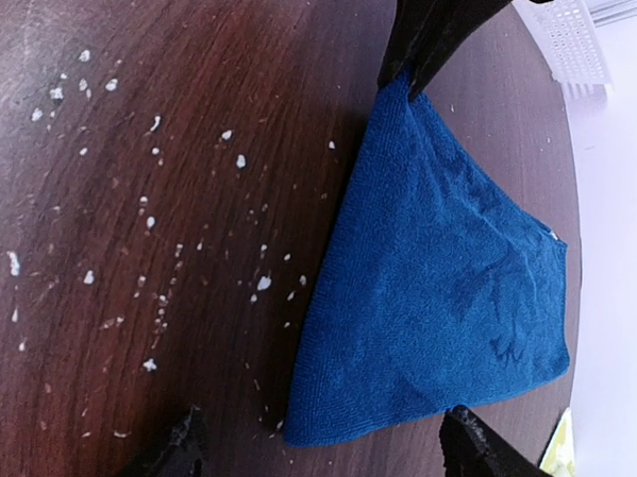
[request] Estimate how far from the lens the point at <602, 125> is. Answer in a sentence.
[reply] It's roughly 47.5 cm from the lens.
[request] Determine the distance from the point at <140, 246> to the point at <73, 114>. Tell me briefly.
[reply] About 4.3 cm apart.
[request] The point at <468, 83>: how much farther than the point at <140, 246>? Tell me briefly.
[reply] Roughly 14.4 cm farther from the camera.
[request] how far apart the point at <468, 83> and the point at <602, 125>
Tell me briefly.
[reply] ~46.3 cm
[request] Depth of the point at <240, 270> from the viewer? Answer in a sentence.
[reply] The depth is 11.0 cm.
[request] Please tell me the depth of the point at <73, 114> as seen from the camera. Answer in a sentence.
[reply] The camera is 8.0 cm from the point at <73, 114>.
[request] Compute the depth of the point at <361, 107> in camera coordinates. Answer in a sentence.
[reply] The depth is 15.3 cm.
